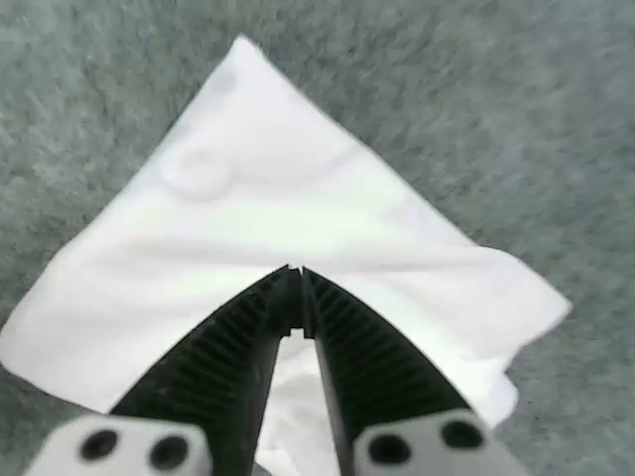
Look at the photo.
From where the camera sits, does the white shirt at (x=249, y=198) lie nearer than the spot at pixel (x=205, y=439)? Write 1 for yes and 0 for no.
0

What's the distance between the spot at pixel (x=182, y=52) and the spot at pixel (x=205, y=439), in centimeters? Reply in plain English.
In the real scene, the spot at pixel (x=182, y=52) and the spot at pixel (x=205, y=439) are separated by 13.9 cm, point to point.

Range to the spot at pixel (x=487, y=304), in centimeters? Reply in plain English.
The distance from the camera to the spot at pixel (x=487, y=304) is 19.8 cm.

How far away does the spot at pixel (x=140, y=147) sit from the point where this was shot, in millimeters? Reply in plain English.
The camera is separated from the spot at pixel (x=140, y=147) by 174 mm.

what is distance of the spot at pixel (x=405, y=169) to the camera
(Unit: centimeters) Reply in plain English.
The spot at pixel (x=405, y=169) sits 18.1 cm from the camera.

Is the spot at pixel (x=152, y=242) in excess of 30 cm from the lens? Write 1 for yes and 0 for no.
0

